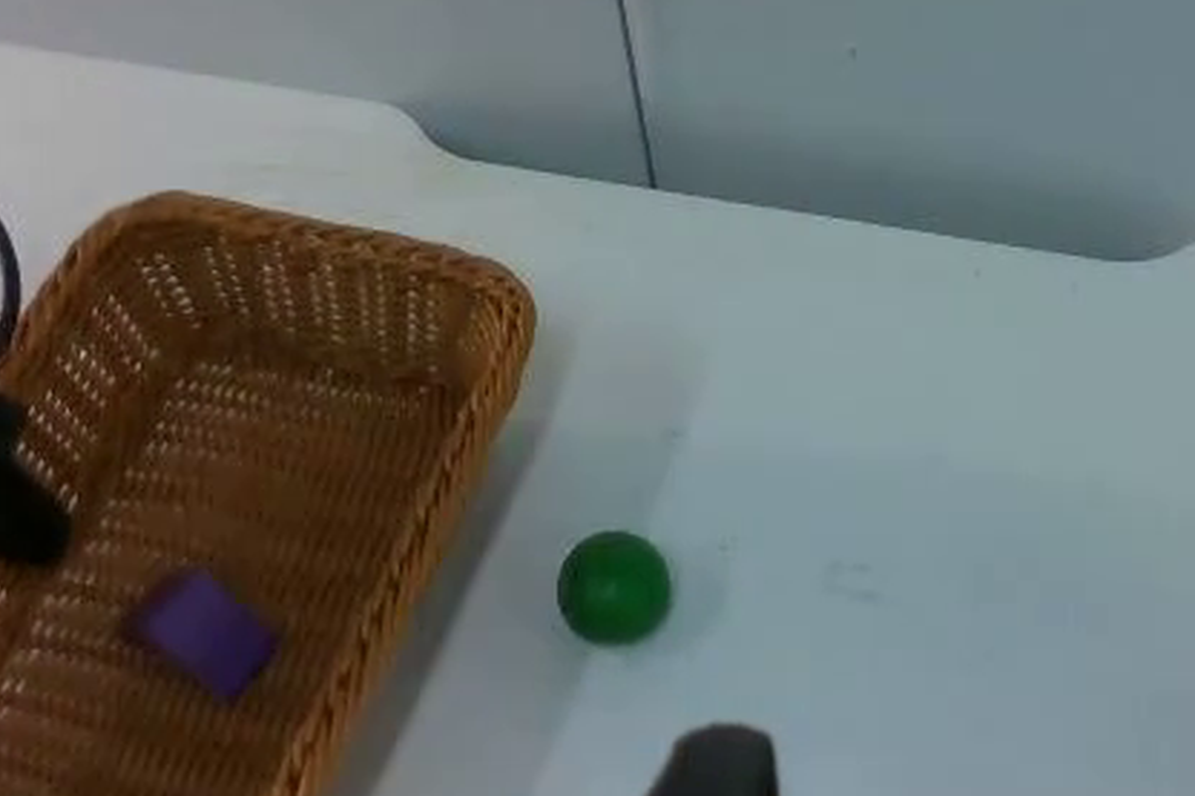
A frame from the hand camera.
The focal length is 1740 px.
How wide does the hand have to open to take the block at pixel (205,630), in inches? around 1.2 in
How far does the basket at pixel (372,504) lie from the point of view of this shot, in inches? around 28.8 in
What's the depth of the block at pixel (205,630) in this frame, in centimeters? around 65.9 cm
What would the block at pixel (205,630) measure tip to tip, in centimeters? around 5.0 cm
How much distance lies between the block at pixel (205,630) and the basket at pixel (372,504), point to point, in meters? around 0.093 m
